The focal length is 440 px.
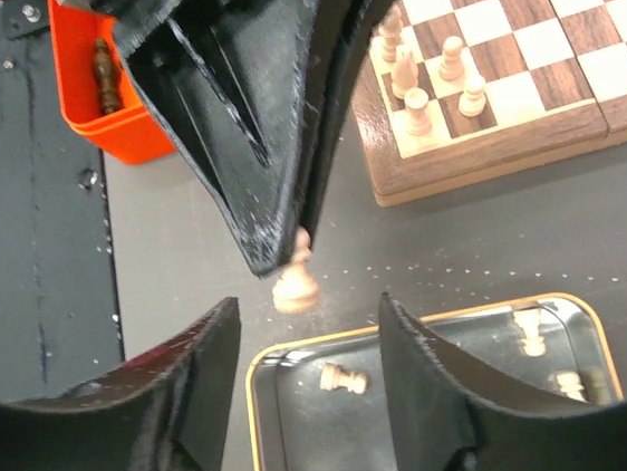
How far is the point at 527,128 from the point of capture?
0.880 feet

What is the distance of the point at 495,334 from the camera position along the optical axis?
260 mm

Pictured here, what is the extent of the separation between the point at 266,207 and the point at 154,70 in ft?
0.18

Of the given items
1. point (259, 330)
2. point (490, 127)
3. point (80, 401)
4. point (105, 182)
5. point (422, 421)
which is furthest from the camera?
point (105, 182)

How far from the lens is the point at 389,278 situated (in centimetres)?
28.7

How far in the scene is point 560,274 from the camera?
26.5 cm

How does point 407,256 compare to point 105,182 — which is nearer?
point 407,256

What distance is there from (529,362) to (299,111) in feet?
0.70

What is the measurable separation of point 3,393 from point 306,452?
0.23m

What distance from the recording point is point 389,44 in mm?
301

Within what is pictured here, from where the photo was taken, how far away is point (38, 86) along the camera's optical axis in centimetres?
39.5

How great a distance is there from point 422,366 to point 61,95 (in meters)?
0.33

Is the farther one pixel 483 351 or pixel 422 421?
pixel 483 351

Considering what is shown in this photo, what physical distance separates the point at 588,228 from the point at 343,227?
0.511 feet

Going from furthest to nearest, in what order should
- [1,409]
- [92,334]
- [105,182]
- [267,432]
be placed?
[105,182] > [92,334] > [267,432] > [1,409]

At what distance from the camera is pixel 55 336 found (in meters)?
0.33

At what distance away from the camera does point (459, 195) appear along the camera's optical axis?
11.50 inches

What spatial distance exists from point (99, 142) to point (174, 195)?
0.06 metres

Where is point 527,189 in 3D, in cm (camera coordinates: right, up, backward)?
(14.0, 3.0, -28.3)

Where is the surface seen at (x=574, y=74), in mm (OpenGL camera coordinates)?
(163, 101, -271)

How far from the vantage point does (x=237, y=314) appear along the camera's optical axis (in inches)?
5.54

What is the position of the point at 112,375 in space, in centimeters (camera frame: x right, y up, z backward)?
(-4.0, -2.8, -8.5)

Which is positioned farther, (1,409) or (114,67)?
(114,67)
